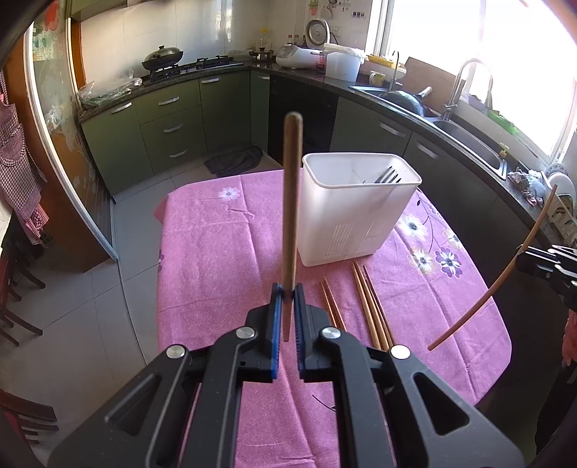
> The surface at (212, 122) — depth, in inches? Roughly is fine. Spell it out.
fifty-eight inches
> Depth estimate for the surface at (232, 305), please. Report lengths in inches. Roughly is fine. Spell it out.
eleven inches
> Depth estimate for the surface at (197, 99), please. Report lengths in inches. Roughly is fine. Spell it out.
forty-nine inches
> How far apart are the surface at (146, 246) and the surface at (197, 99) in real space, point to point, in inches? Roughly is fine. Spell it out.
forty-two inches
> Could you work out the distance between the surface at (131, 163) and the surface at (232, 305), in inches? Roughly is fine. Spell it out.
sixty-two inches
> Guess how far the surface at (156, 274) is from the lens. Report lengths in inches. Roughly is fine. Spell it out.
forty-two inches
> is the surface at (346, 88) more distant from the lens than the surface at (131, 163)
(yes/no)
no
